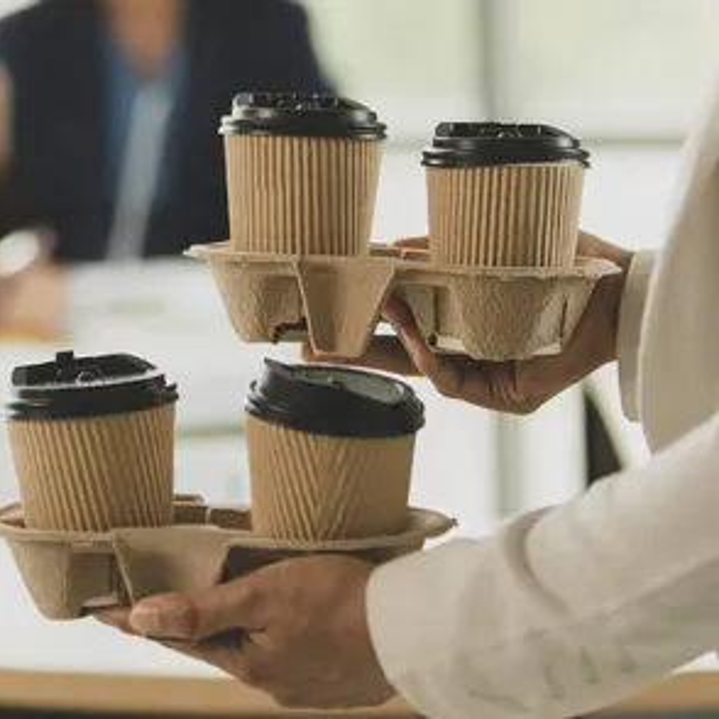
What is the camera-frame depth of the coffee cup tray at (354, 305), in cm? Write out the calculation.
Edges: (188, 256), (612, 264)
Actual span across the line of sight ≈ 21.1 cm
Span in the image = sqrt((612 - 188)^2 + (264 - 256)^2) = 424 px
Focal length ≈ 3490 px
Depth = focal length * actual span / span in the image = 3490 * 21.1 / 424 = 173.7 cm
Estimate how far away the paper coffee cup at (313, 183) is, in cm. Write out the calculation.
Edges: (219, 133), (386, 133)
Actual span across the line of sight ≈ 8.3 cm
Span in the image = 386 - 219 = 167 px
Depth = focal length * actual span / span in the image = 3490 * 8.3 / 167 = 173.5 cm
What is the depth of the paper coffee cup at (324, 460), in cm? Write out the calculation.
Edges: (334, 364), (334, 540)
Actual span across the line of sight ≈ 8.7 cm
Span in the image = 540 - 364 = 176 px
Depth = focal length * actual span / span in the image = 3490 * 8.7 / 176 = 172.5 cm
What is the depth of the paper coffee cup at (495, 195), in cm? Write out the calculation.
Edges: (421, 163), (589, 163)
Actual span across the line of sight ≈ 8.3 cm
Span in the image = 589 - 421 = 168 px
Depth = focal length * actual span / span in the image = 3490 * 8.3 / 168 = 172.4 cm
